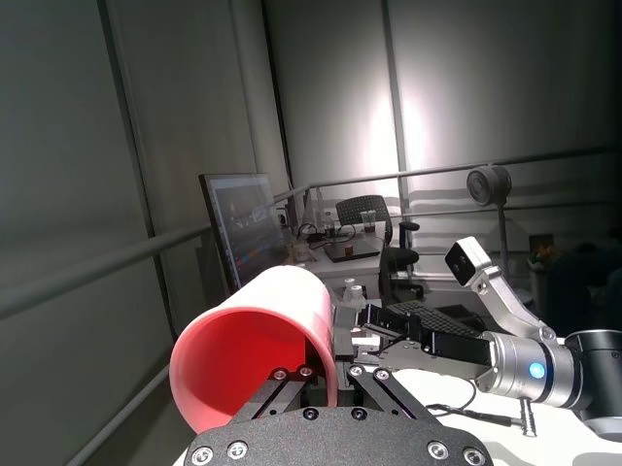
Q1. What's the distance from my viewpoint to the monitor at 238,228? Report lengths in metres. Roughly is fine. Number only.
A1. 1.2

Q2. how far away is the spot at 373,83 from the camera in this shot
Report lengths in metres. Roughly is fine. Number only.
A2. 3.1

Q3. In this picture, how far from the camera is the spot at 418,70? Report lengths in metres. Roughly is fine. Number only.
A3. 3.0

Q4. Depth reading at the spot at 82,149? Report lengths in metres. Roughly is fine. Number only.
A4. 1.1

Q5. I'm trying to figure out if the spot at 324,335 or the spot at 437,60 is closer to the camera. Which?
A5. spot at 324,335

